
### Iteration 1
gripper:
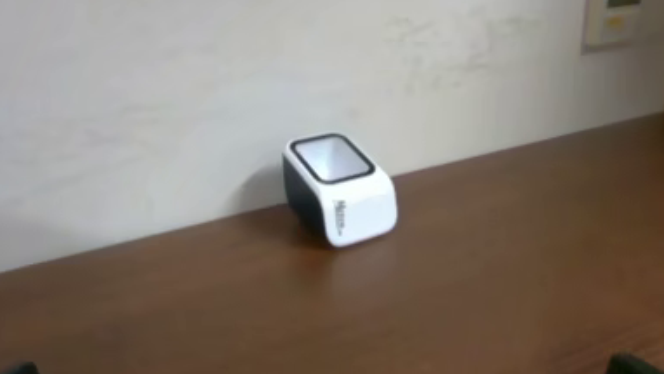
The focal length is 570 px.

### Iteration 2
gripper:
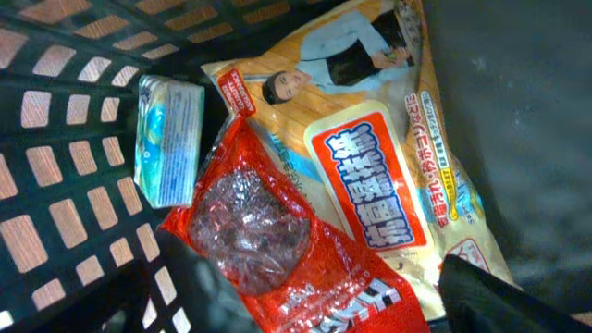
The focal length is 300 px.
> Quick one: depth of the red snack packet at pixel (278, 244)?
About 0.174 metres.
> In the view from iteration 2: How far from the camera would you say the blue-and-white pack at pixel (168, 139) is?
About 0.170 metres.
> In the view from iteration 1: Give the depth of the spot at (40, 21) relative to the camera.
About 0.535 metres.
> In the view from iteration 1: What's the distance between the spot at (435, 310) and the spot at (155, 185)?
About 0.343 metres.
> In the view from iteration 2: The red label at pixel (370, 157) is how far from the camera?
About 0.169 metres.
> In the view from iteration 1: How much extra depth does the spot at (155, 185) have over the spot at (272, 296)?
About 0.122 metres.
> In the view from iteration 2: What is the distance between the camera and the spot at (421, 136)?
About 0.163 metres.
